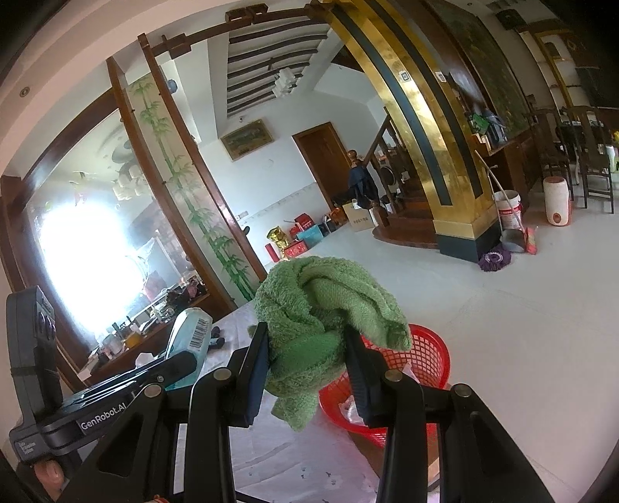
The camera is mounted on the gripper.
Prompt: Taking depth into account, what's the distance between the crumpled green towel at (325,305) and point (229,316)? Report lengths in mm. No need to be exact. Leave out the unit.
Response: 913

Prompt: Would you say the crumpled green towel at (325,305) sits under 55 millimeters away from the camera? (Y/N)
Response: N

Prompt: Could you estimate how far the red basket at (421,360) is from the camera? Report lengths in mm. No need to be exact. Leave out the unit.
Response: 374

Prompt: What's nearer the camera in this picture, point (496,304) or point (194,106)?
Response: point (496,304)

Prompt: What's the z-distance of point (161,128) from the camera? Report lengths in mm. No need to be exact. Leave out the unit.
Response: 1003

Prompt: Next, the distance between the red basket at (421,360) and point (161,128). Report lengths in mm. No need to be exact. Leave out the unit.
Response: 1542

